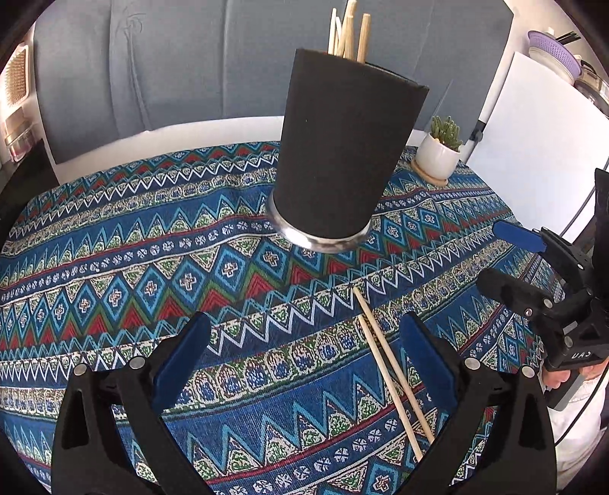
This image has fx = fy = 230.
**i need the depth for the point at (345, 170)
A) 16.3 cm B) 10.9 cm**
A) 16.3 cm

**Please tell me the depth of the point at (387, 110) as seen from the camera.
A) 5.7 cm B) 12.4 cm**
B) 12.4 cm

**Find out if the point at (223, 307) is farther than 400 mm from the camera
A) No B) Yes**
A) No

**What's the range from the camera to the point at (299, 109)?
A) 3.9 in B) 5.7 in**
B) 5.7 in

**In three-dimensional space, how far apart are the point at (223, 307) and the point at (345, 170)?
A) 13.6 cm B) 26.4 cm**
A) 13.6 cm

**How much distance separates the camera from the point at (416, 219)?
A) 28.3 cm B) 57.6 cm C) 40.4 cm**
A) 28.3 cm

